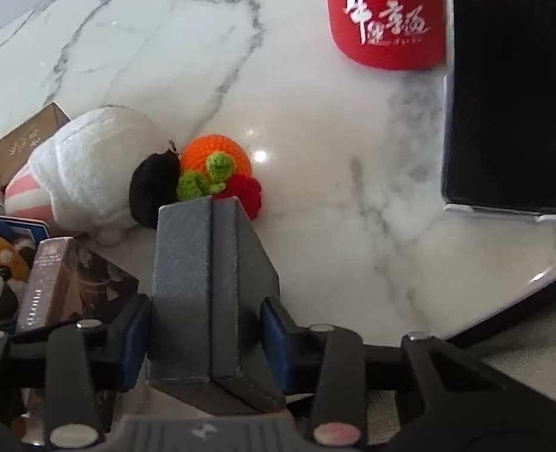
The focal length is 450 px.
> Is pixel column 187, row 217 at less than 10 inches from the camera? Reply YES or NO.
YES
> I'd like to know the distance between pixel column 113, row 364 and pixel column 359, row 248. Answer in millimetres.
Approximately 167 millimetres
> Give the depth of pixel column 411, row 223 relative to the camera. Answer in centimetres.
Approximately 23.6 centimetres
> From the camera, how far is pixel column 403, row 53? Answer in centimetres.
Approximately 26.2 centimetres
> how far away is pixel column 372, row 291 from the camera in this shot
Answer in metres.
Approximately 0.223 metres
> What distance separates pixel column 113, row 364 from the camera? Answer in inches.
Approximately 3.5 inches
